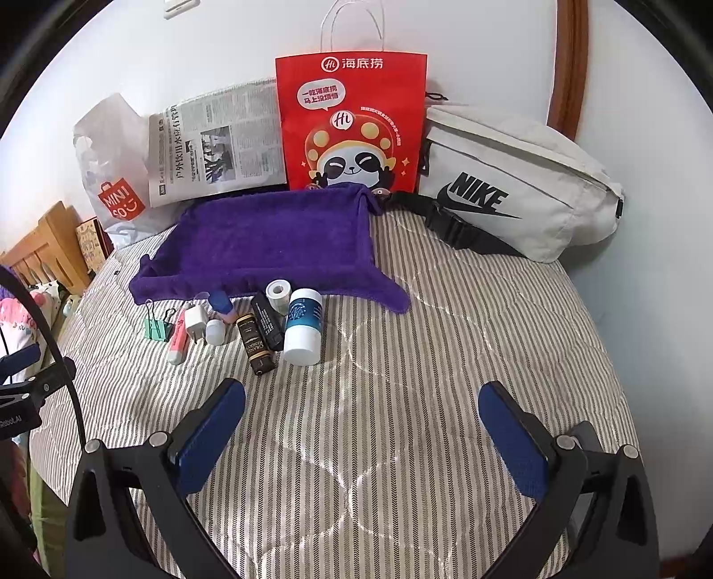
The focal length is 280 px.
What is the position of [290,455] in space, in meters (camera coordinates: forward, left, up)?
(0.203, 0.061, -0.131)

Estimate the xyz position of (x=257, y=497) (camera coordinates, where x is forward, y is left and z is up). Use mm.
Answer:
(175, 88, -164)

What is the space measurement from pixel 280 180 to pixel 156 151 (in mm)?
263

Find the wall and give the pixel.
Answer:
(490, 40)

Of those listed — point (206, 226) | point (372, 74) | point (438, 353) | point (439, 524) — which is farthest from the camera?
point (206, 226)

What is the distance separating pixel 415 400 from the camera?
24.0 cm

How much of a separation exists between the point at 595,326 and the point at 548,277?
0.355ft

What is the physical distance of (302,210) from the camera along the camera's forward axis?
441 millimetres

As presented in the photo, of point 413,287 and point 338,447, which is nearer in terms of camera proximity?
point 338,447

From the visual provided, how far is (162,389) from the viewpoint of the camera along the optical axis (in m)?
0.236

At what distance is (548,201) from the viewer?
0.295 meters

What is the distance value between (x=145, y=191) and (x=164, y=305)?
0.243 m

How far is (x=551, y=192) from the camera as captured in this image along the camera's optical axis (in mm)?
287

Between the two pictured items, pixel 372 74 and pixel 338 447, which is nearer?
pixel 338 447

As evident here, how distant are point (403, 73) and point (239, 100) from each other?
26.7cm

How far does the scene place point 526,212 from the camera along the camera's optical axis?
327mm

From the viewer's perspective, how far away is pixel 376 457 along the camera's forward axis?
0.204 m

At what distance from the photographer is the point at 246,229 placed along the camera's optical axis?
419 millimetres
